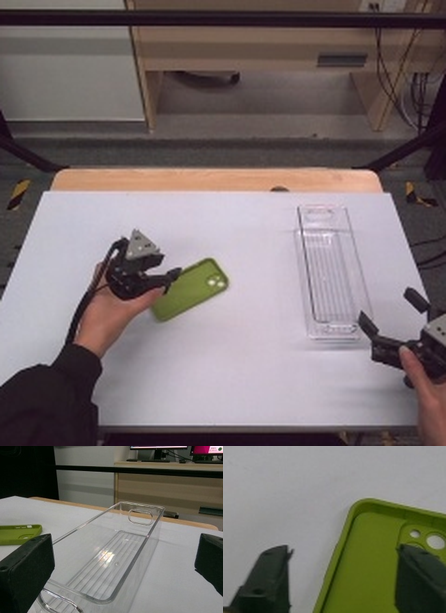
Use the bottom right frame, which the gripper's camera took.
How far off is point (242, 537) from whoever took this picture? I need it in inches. 7.9
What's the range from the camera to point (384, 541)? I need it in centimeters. 19.8
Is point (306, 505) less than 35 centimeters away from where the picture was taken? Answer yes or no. yes
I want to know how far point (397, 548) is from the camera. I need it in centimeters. 19.5
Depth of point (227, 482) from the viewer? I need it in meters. 0.234
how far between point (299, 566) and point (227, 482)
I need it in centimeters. 10.2
